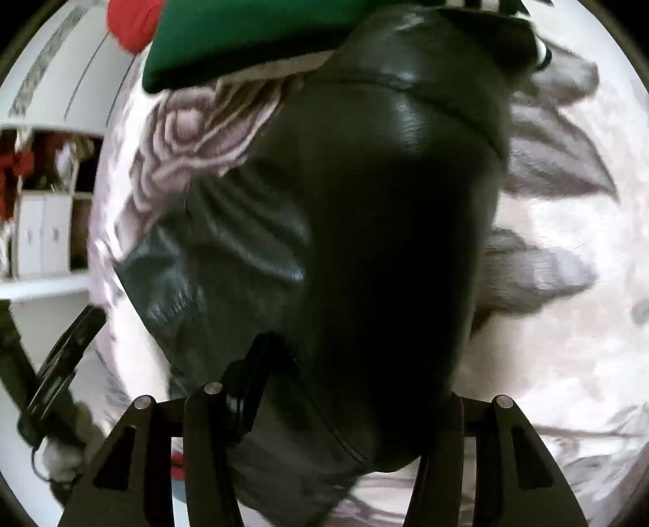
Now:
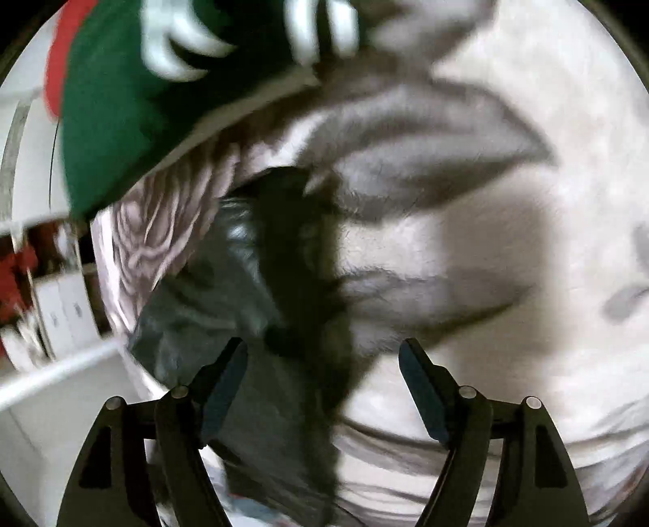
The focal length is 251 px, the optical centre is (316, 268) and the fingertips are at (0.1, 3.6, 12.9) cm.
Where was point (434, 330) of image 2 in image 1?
[538, 296]
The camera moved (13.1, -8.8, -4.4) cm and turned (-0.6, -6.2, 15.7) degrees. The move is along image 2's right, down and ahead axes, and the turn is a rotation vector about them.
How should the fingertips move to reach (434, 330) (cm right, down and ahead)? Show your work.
Same point in image 1: (538, 296)
Lens distortion: too large to triangulate
Depth ≈ 18.7 cm
Right of the camera ≈ 9.7 cm
Down from the camera ≈ 5.2 cm
Offset = (right, down, depth) - fingertips = (9.7, 5.2, 18.7) - (0.1, 3.6, 12.9) = (9.6, 1.6, 5.8) cm
Between the fingers? no
